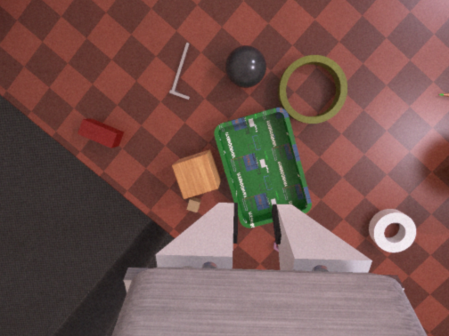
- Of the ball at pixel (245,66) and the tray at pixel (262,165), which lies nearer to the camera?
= ball
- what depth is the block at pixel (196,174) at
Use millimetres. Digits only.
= 430
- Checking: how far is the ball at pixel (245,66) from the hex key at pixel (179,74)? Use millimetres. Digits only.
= 108
